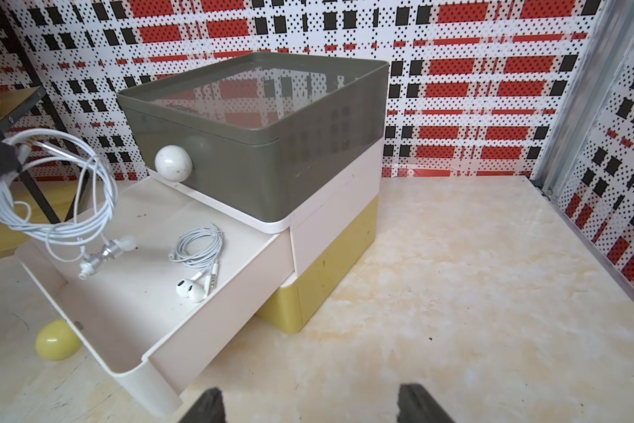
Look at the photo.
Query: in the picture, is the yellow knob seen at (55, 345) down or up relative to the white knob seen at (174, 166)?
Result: down
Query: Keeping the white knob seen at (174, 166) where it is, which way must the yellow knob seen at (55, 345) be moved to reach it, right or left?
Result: right
